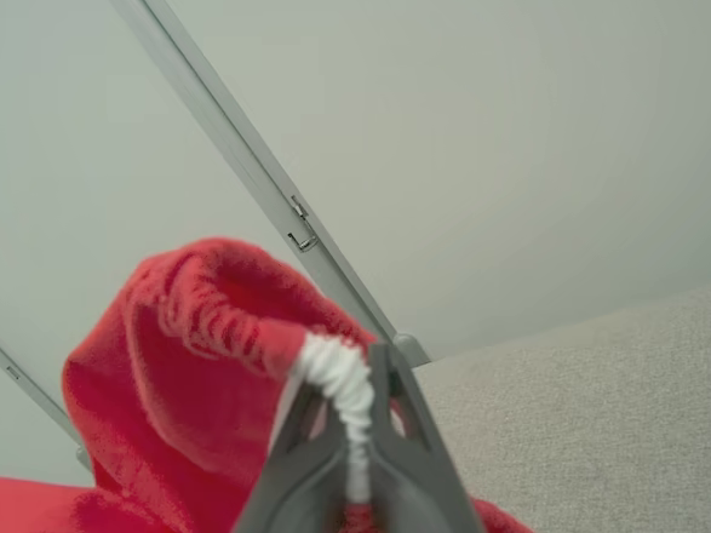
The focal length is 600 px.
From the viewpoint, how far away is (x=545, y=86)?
60.2 centimetres

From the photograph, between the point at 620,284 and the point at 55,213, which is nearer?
the point at 620,284

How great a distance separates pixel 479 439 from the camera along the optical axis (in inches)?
13.77

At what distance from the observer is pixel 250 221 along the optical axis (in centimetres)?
83.8

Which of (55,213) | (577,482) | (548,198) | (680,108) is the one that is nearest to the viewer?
(577,482)

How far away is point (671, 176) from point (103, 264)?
847mm

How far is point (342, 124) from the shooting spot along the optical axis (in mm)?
711

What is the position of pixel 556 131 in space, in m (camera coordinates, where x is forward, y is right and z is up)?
(0.621, 0.202, 0.134)

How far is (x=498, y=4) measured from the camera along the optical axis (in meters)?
0.580

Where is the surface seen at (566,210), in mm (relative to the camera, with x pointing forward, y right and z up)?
(661, 228, 60)

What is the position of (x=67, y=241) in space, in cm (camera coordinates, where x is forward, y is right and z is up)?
(101.4, -48.9, 4.2)

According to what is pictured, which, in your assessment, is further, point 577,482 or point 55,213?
point 55,213

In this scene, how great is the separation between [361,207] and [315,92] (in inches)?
5.87

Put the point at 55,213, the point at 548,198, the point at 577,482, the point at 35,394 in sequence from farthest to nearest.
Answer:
the point at 35,394 → the point at 55,213 → the point at 548,198 → the point at 577,482

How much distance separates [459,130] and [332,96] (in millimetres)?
149

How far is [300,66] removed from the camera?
0.691 metres

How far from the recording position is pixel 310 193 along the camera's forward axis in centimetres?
78.4

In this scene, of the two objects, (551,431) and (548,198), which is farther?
(548,198)

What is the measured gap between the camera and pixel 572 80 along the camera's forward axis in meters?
0.589

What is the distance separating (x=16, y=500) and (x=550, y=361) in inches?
12.30

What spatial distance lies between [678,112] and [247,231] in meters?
0.524

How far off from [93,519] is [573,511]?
20.9 centimetres

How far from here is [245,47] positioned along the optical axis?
70.6cm
